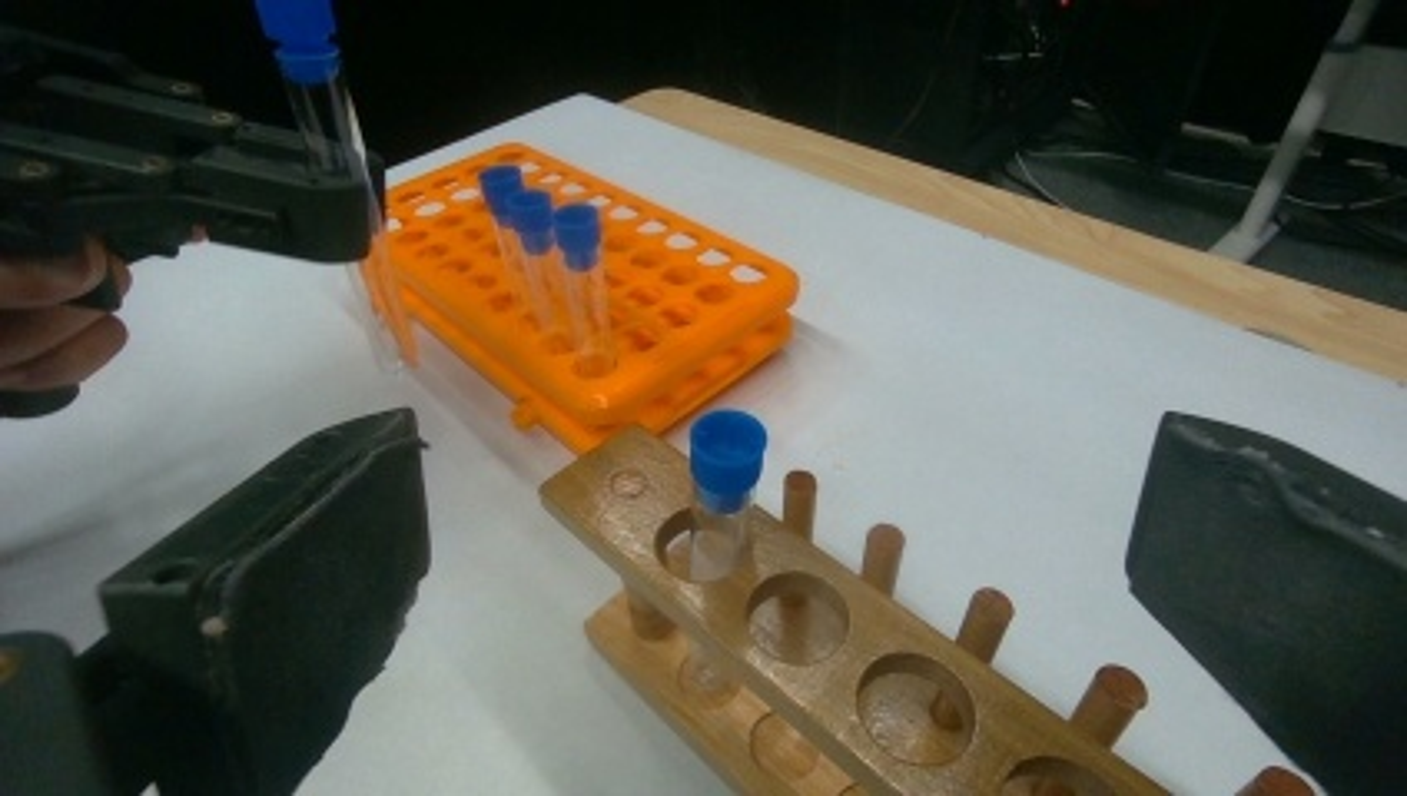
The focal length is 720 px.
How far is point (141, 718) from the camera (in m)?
0.057
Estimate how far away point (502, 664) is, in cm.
24.8
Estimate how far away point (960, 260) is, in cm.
41.3
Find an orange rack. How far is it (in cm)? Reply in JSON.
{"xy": [701, 290], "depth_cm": 32.4}
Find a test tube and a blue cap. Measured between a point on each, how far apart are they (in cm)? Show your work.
Test tube: at (579, 217), depth ≈ 24.1 cm
Blue cap: at (731, 432), depth ≈ 15.4 cm
Offset across the image ≈ 8.3 cm
Depth offset = 24.1 − 15.4 = 8.7 cm
Straight-line distance = √(offset across the image² + depth offset²) = √(8.3² + 8.7²) = 12.0 cm
